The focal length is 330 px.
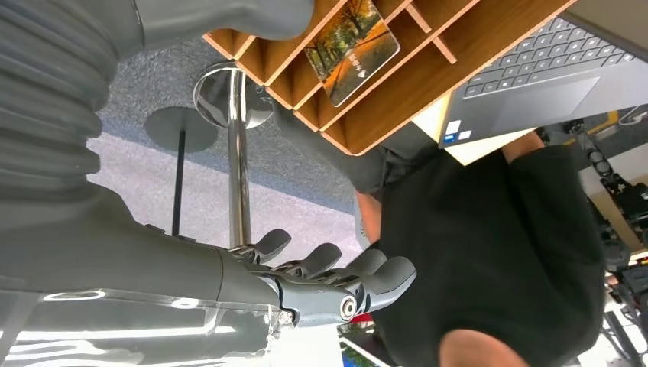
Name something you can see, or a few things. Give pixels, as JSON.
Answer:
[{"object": "organizer", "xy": [396, 100]}, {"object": "card", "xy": [351, 49]}]

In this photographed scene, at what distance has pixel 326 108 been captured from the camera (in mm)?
204

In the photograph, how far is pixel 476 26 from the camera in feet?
0.561

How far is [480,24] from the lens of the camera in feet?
0.556

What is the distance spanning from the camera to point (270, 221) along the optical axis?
1936mm
